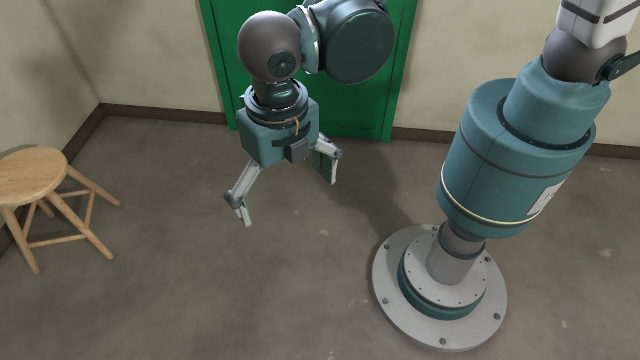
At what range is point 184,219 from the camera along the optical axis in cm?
184.2

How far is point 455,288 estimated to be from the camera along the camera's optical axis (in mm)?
1453

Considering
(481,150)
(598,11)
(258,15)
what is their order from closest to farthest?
1. (258,15)
2. (598,11)
3. (481,150)

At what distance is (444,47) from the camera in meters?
1.759

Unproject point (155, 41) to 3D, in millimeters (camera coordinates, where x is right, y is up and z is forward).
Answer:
(-834, 702, 1913)

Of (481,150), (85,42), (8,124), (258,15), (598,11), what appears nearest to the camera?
(258,15)

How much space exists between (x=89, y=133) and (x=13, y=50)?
60.4 cm

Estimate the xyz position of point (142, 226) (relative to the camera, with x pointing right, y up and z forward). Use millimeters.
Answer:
(-854, -224, 1815)

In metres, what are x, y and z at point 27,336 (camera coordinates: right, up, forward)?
(-1.149, -0.615, 1.482)

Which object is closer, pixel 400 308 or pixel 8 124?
pixel 400 308

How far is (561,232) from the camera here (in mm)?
1808

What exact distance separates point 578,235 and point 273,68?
1908mm

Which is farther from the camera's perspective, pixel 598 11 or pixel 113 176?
pixel 113 176

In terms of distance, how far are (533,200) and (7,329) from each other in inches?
76.23

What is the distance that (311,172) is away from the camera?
2.045 metres

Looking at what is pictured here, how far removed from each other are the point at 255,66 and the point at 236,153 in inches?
68.26

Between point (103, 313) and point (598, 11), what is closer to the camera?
point (598, 11)

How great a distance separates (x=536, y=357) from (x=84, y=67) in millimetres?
2582

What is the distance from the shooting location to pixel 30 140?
1.812 metres

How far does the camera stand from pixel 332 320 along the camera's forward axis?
5.019 feet

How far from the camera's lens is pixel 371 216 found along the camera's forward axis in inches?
73.27

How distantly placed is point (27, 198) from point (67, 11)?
3.370 ft

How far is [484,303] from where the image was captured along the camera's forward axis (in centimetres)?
153.2
